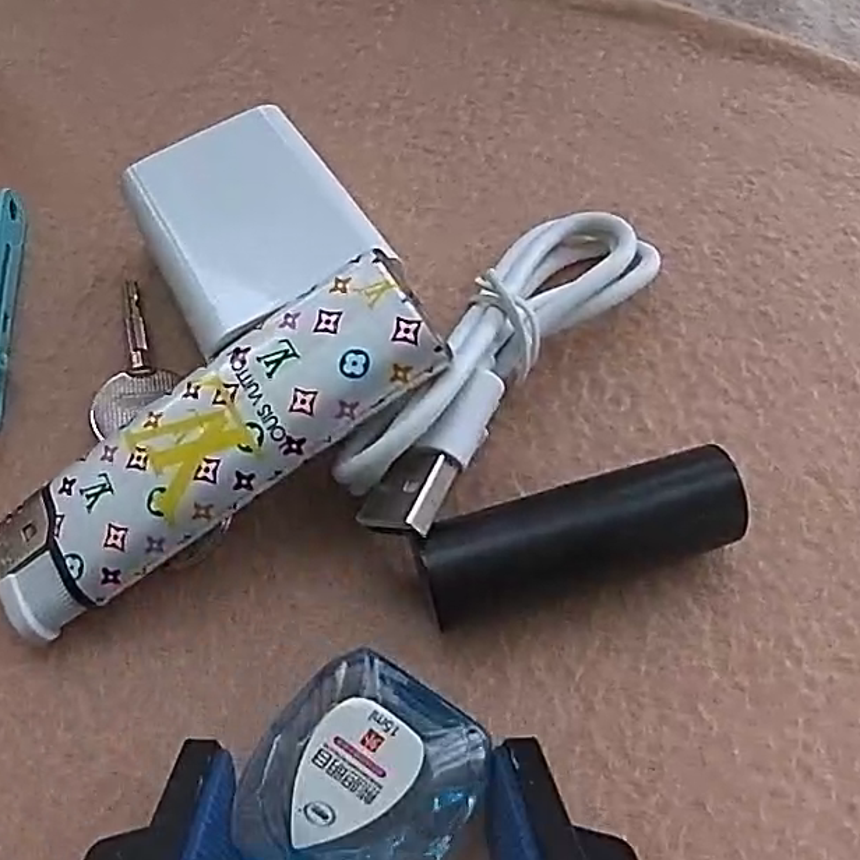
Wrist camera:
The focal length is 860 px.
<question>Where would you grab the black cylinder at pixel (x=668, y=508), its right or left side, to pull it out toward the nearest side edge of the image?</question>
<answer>right</answer>
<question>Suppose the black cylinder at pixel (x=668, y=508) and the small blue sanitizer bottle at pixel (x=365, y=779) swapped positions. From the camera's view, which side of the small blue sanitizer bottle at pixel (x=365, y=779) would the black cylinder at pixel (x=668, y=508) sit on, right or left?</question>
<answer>left</answer>
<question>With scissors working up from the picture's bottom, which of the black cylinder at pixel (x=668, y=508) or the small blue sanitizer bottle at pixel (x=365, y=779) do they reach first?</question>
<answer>the small blue sanitizer bottle</answer>
